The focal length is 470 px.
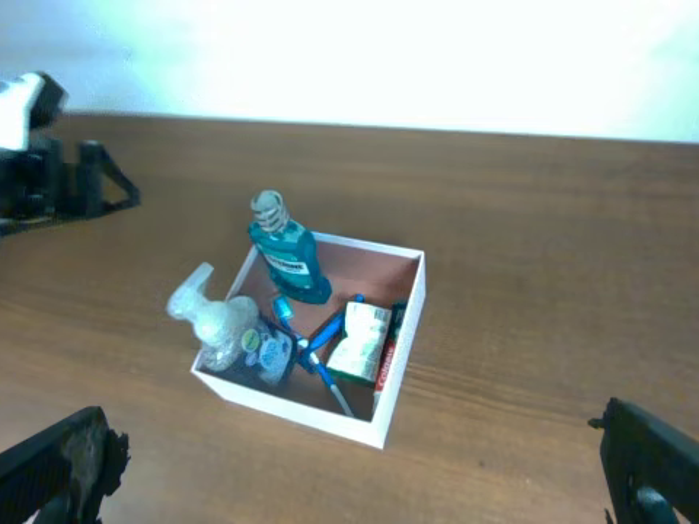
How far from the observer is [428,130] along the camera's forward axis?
0.76 m

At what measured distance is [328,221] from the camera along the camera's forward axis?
26.75 inches

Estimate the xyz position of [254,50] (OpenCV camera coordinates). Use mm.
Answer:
(-145, -322, 710)

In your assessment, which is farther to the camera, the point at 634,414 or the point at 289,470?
the point at 289,470

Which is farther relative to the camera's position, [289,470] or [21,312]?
[21,312]

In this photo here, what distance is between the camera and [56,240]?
0.75 metres

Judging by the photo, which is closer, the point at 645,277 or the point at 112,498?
the point at 112,498

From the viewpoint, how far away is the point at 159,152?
32.99 inches

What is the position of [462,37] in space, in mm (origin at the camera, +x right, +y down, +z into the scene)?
(147, -294, 616)

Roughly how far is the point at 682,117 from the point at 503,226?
0.28 metres

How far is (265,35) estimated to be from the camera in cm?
68.4

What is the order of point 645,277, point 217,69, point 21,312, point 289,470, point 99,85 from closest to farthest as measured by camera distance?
1. point 289,470
2. point 645,277
3. point 21,312
4. point 217,69
5. point 99,85

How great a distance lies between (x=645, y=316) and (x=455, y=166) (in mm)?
317

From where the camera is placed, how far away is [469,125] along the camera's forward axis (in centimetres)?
72.9

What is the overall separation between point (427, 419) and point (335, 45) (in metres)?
0.52

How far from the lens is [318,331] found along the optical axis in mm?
579

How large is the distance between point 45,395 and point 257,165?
0.45 meters

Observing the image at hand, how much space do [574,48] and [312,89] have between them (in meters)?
0.37

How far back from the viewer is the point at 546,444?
470 millimetres

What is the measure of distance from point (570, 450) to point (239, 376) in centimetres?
34.6

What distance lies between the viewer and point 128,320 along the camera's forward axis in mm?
636

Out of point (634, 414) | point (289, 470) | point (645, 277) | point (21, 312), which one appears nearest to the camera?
point (634, 414)

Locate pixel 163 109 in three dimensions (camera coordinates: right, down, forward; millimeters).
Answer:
(-346, -284, 868)
